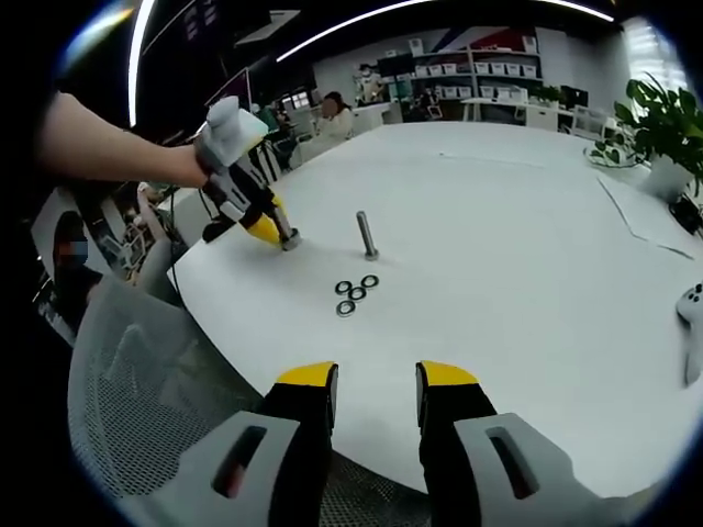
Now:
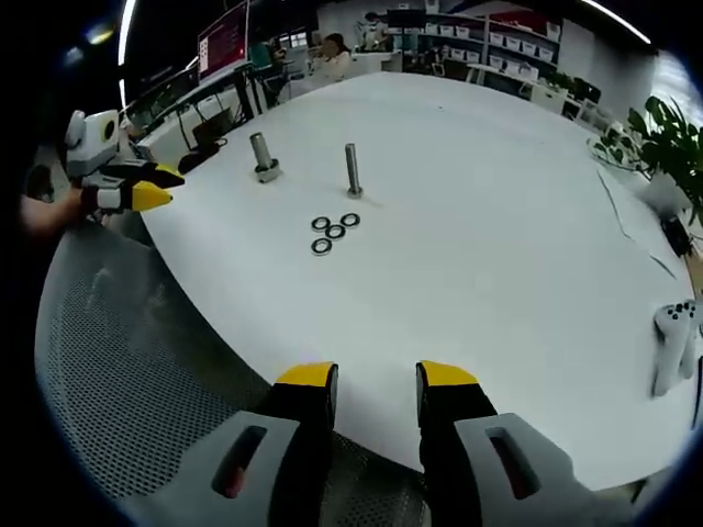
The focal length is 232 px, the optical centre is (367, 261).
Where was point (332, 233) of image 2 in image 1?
[354, 295]
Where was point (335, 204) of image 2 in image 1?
[354, 267]
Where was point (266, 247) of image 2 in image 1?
[294, 312]
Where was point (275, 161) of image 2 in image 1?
[294, 231]
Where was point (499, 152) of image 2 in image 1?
[502, 188]
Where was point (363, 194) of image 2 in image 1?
[379, 256]
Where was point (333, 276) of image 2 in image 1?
[358, 334]
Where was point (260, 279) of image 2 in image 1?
[291, 341]
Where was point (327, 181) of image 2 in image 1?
[345, 246]
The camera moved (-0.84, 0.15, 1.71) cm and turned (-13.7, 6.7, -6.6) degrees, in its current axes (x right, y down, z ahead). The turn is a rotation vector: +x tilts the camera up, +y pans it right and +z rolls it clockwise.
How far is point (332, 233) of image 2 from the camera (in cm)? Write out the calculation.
In image 1: (354, 295)
Lens distortion: small
With the camera's turn undone = (354, 295) rotated by (13.7, -6.7, 6.6) degrees = (326, 236)
Disparity in x = 326 - 332 = -6 px, too small to triangulate
Estimated depth ≈ 21.4 cm
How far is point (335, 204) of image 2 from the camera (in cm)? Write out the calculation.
In image 1: (354, 267)
Lens distortion: small
With the camera's turn undone = (354, 267) rotated by (13.7, -6.7, 6.6) degrees = (328, 207)
Disparity in x = 328 - 335 = -7 px, too small to triangulate
Estimated depth ≈ 23.9 cm
